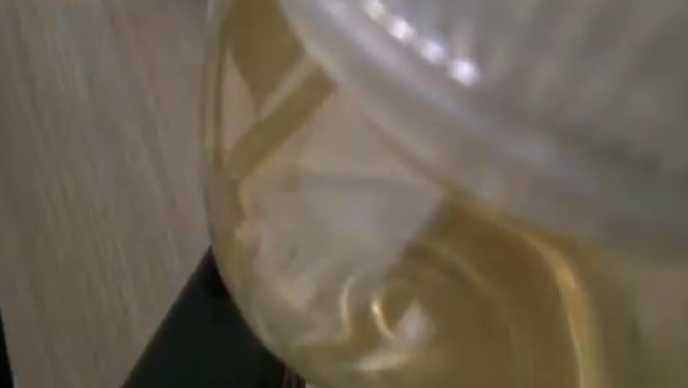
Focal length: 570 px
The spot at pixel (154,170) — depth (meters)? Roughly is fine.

I'd say 0.36 m.

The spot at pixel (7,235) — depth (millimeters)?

It's roughly 340 mm from the lens.

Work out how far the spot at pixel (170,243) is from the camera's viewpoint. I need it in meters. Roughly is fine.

0.34 m or so.

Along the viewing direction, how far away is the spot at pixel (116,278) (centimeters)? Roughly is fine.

The camera is 33 cm from the spot at pixel (116,278).

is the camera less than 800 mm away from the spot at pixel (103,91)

yes

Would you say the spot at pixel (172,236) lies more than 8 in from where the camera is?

yes

